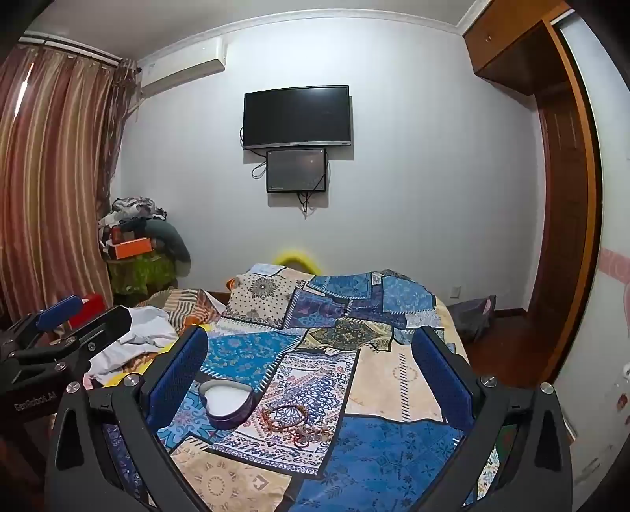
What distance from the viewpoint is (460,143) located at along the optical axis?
1.344 metres

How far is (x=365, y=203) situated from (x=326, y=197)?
0.877ft

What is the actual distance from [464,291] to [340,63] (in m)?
1.953

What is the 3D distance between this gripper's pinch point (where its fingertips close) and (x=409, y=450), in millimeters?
259

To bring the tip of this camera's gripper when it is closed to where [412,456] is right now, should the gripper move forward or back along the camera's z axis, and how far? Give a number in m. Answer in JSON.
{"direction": "forward", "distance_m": 0.079}

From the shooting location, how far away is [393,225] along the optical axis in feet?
5.163

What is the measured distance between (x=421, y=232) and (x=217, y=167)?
60.72 inches

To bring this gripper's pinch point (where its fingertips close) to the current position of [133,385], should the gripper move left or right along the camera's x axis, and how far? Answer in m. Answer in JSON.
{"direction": "left", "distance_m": 0.059}

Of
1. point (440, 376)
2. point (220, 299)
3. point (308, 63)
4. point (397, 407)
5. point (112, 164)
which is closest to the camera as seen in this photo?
point (440, 376)

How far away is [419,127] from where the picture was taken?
1.367 m

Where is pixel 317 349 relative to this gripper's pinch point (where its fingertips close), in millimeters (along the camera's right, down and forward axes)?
(23, 166, 403)

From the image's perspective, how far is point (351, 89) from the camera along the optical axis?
1.362m

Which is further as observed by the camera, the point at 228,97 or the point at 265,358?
the point at 228,97

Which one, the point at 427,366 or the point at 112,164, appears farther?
the point at 112,164

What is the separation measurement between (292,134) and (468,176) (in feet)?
4.186

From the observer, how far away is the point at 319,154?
1447 millimetres

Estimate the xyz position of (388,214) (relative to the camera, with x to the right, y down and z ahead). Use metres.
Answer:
(0.545, -0.308, 1.560)

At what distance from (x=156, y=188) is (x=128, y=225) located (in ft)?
1.651

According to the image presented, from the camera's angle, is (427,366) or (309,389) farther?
(309,389)

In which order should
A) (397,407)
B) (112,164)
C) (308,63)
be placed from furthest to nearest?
(112,164) > (308,63) > (397,407)

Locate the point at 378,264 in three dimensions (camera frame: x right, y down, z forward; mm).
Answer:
(499, 24, 1661)

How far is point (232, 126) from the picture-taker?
153.2 cm

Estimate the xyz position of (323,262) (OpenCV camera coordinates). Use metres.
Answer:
(0.115, 0.013, 1.709)

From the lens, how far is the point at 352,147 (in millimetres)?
1475

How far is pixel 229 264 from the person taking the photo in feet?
5.916

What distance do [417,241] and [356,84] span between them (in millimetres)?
1195

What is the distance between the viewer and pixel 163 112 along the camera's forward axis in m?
1.553
